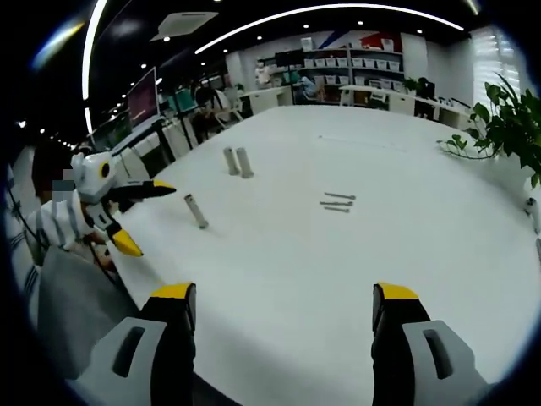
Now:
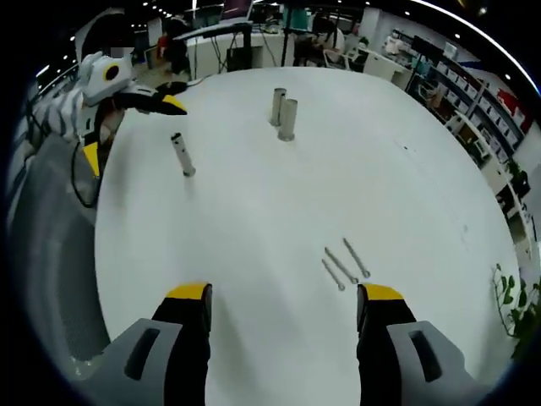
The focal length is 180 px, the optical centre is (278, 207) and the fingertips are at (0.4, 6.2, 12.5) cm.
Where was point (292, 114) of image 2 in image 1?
[245, 157]
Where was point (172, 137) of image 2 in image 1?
[187, 196]
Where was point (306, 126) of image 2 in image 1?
[258, 163]
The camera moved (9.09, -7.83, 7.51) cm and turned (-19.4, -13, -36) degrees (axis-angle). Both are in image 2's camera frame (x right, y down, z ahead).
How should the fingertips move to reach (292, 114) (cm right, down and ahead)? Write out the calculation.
Match in image 1: (245, 157)
Lens distortion: small
Corrected for the turn = (245, 157) rotated by (19.4, 13, 36) degrees = (345, 86)
Disparity in x = 345 - 292 = 53 px
Pixels from centre = 345 - 278 = 67 px
Depth = (focal length * move right - pixels from centre * move ahead) / disparity = (180 * 9.09 - 67 * 7.51) / 53 = (1636.2 - 503.17) / 53 = 1133.03 / 53 = 21.4 cm
Right of the camera ~ 1.8 cm
Down from the camera ~ -12.1 cm
From the fingertips = (right, down, depth) - fingertips = (1.8, -12.1, 21.4) - (0.4, 6.2, 12.5) = (1.4, -18.3, 8.9) cm
If I closed now, would that point be between the fingertips? no
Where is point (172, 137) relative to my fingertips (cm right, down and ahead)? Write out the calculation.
Match in image 1: (187, 196)
Lens distortion: too large to triangulate
Estimated depth ~ 16.2 cm
Right of the camera ~ -11.6 cm
Down from the camera ~ -7.7 cm
From the fingertips = (right, down, depth) - fingertips = (-11.6, -7.7, 16.2) - (0.4, 6.2, 12.5) = (-12.0, -13.9, 3.7) cm
If I closed now, would that point be between the fingertips? no
